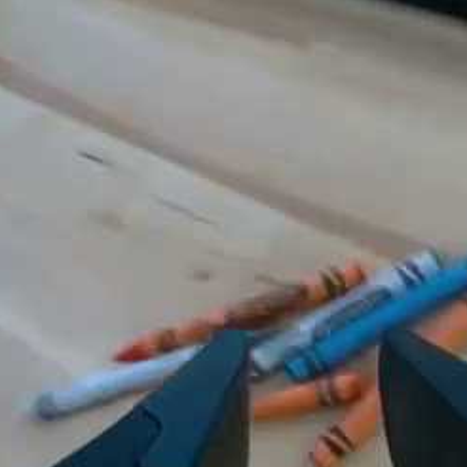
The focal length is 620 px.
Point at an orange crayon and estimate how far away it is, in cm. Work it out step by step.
Position in the image: (289, 300)
Endpoints: (123, 360), (366, 271)
Apparent span = √((366 - 123)² + (360 - 271)²) = 259 px
True span ≈ 9.0 cm
Depth = focal length × true span / apparent span = 620 × 9.0 / 259 = 21.5 cm
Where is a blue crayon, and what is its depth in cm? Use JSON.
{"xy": [336, 348], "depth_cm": 19.6}
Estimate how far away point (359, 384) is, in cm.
19.2
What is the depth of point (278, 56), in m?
0.25
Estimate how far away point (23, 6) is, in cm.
29.2
